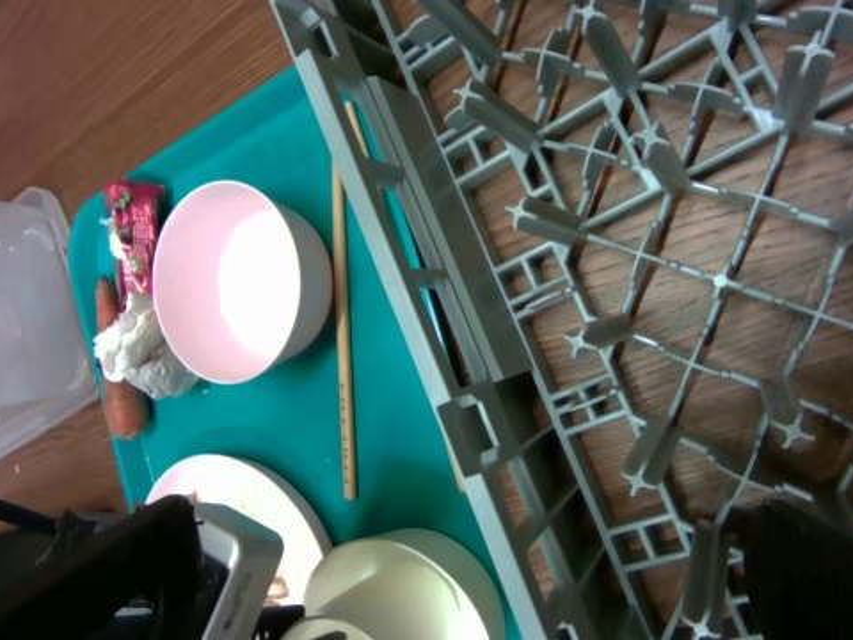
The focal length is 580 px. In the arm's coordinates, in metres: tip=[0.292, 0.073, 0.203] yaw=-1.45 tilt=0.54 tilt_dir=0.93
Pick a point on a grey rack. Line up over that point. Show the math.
Grey rack: pixel (482, 367)
Spot straight below the gripper: (640, 366)
Offset right in the picture ≈ -0.059 m
Offset up in the picture ≈ 0.004 m
Picture right, in the arm's axes = (cos(yaw), sin(yaw)) = (cos(-1.45), sin(-1.45)) = (0.121, -0.993)
Picture up, in the arm's axes = (-sin(yaw), cos(yaw)) = (0.993, 0.121)
Move = offset right · picture right + offset up · picture up = -0.059 · (0.121, -0.993) + 0.004 · (0.993, 0.121) = (-0.003, 0.059) m
Goal = tip + move = (0.292, 0.073) + (-0.003, 0.059) = (0.289, 0.132) m
Length of the move = √((-0.003)² + 0.059²) = 0.059 m
Lined up before the move (within 0.02 m)? 0.059 ≥ 0.02, so no
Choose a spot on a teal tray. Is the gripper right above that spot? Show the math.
Teal tray: pixel (265, 420)
Spot straight below the gripper: (640, 366)
Offset right in the picture ≈ -0.245 m
Offset up in the picture ≈ -0.054 m
Picture right, in the arm's axes = (cos(yaw), sin(yaw)) = (cos(-1.45), sin(-1.45)) = (0.121, -0.993)
Picture up, in the arm's axes = (-sin(yaw), cos(yaw)) = (0.993, 0.121)
Move = offset right · picture right + offset up · picture up = -0.245 · (0.121, -0.993) + (-0.054) · (0.993, 0.121) = (-0.083, 0.237) m
Goal = tip + move = (0.292, 0.073) + (-0.083, 0.237) = (0.209, 0.310) m
Length of the move = √((-0.083)² + 0.237²) = 0.251 m
Lined up (within 0.02 m)? 0.251 ≥ 0.02, so no
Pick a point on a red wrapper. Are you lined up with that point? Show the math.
Red wrapper: pixel (130, 196)
Spot straight below the gripper: (640, 366)
Offset right in the picture ≈ -0.341 m
Offset up in the picture ≈ 0.098 m
Picture right, in the arm's axes = (cos(yaw), sin(yaw)) = (cos(-1.45), sin(-1.45)) = (0.121, -0.993)
Picture up, in the arm's axes = (-sin(yaw), cos(yaw)) = (0.993, 0.121)
Move = offset right · picture right + offset up · picture up = -0.341 · (0.121, -0.993) + 0.098 · (0.993, 0.121) = (0.056, 0.350) m
Goal = tip + move = (0.292, 0.073) + (0.056, 0.350) = (0.348, 0.423) m
Length of the move = √(0.056² + 0.350²) = 0.354 m
Lined up (within 0.02 m)? 0.354 ≥ 0.02, so no
